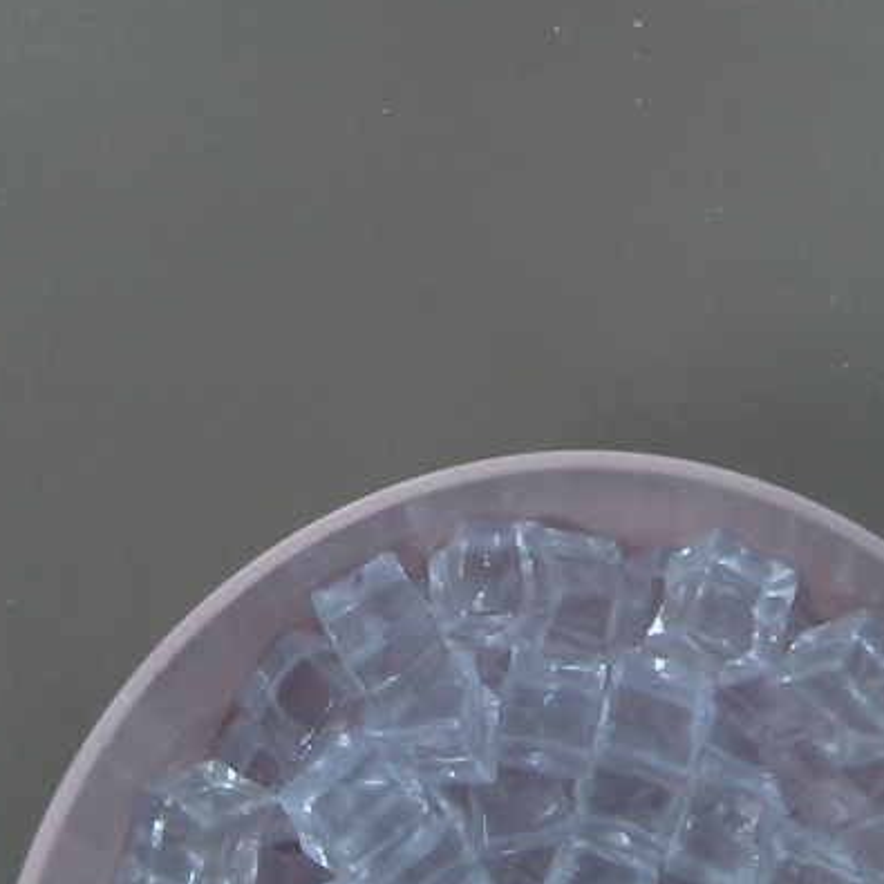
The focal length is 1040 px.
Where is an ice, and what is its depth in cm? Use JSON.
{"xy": [191, 853], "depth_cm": 20.5}
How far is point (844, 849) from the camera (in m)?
0.221
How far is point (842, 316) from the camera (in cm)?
30.5
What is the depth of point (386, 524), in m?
0.197
